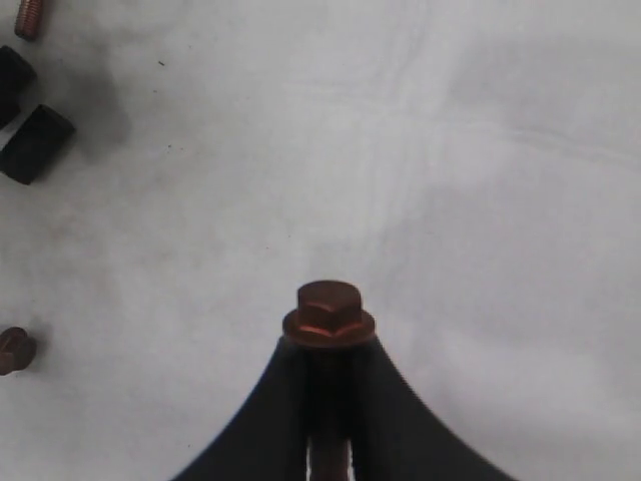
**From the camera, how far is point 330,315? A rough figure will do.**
4 in

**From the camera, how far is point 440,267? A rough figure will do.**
9 in

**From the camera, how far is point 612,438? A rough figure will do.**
8 in

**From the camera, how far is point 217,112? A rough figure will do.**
9 in

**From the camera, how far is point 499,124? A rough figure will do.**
9 in

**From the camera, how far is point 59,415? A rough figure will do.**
9 in

